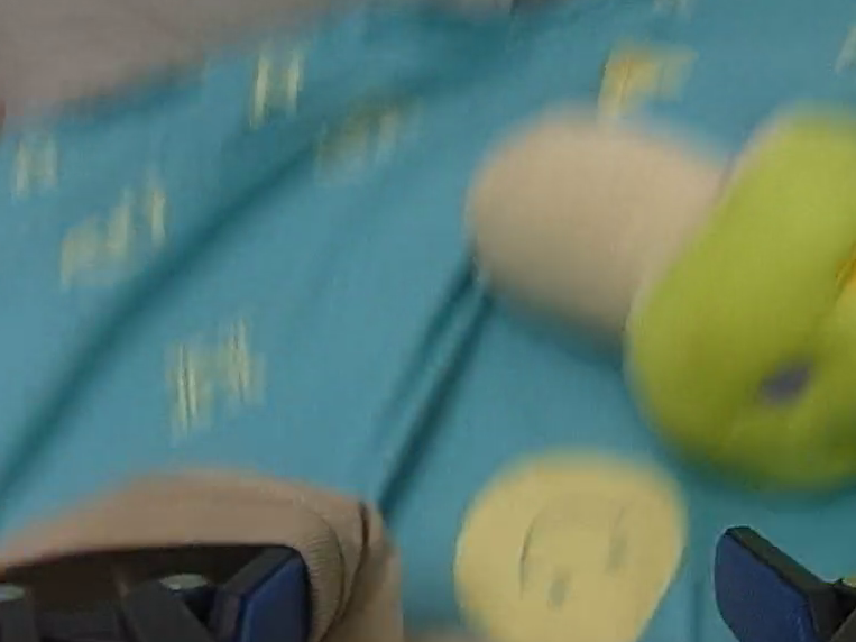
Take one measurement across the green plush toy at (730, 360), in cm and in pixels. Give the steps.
True span ≈ 9.0 cm
Edges: (726, 167), (733, 473)
Span in pixels = √((733 - 726)² + (473 - 167)²) = 306 px
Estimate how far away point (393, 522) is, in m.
0.237
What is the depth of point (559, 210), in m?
0.282
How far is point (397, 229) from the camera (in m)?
0.370
